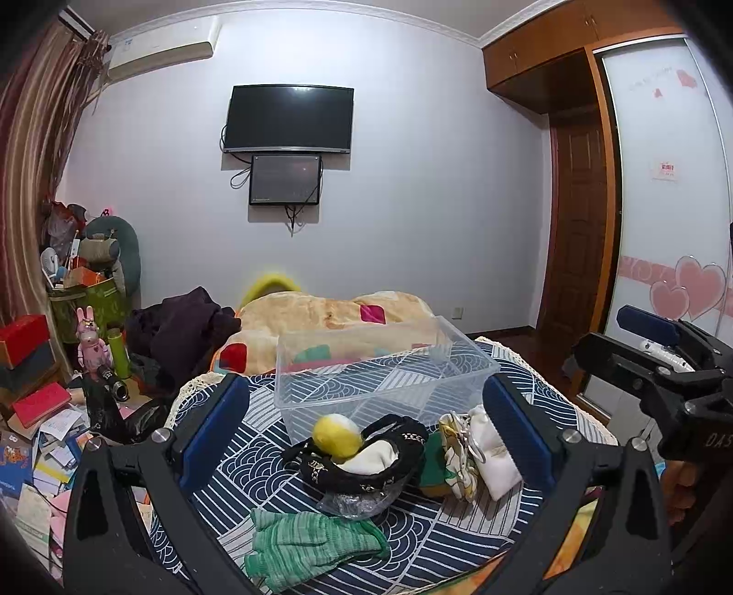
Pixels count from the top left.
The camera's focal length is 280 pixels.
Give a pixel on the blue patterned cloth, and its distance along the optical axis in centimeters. (x=257, y=462), 25.2 cm
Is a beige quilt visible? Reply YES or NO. YES
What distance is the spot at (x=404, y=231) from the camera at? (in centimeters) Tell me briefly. Depth: 176.0 cm.
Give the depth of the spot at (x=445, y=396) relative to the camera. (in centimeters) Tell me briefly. 29.6 cm from the camera.
